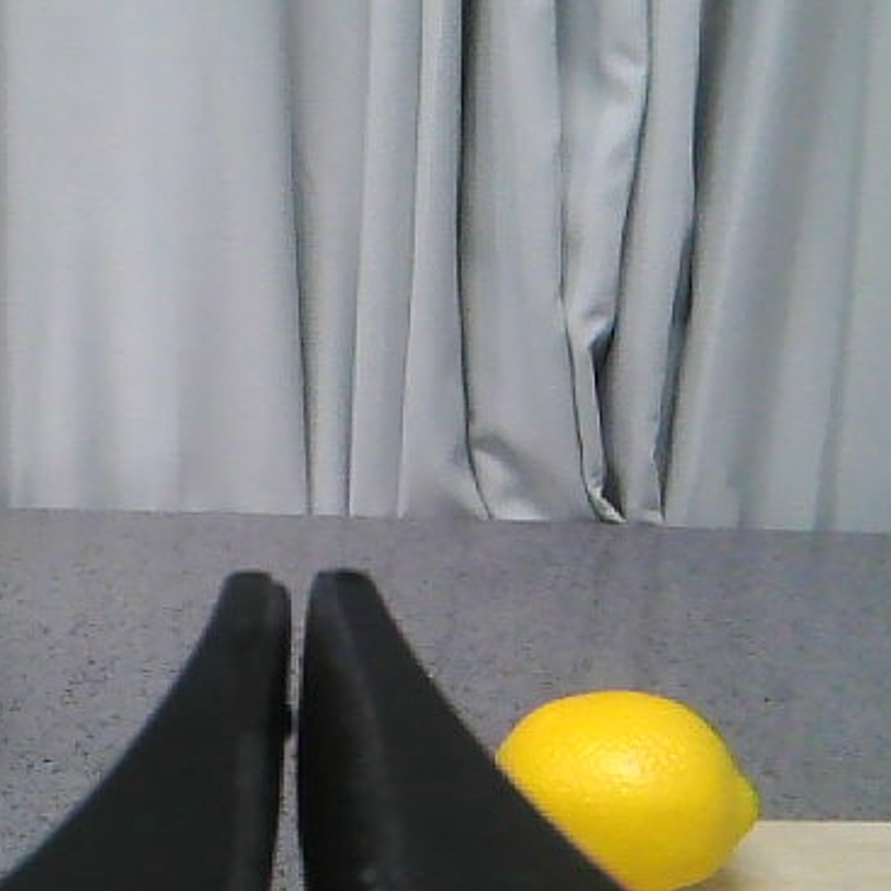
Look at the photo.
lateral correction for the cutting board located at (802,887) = right
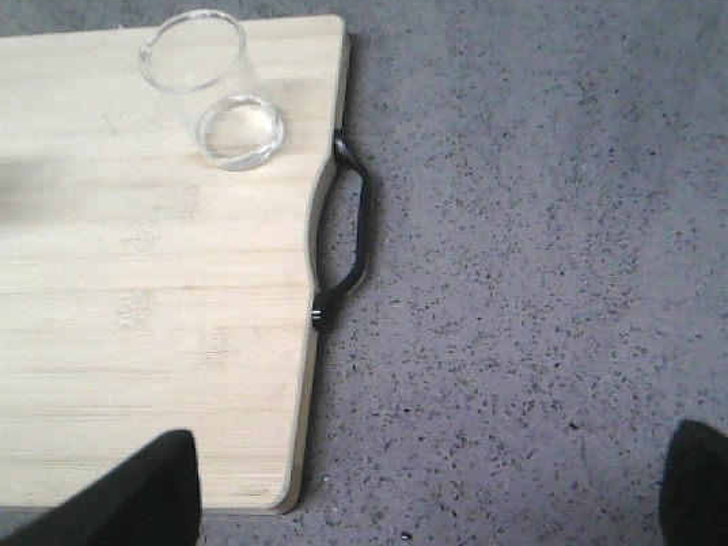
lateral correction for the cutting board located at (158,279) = left
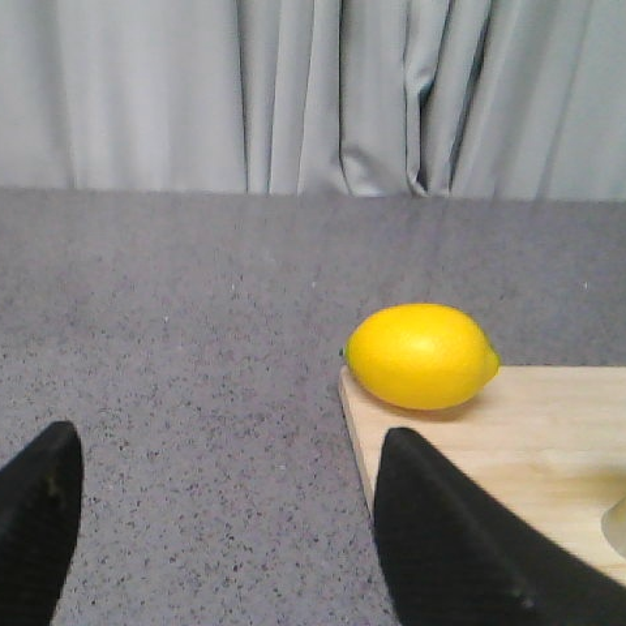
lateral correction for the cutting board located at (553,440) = right
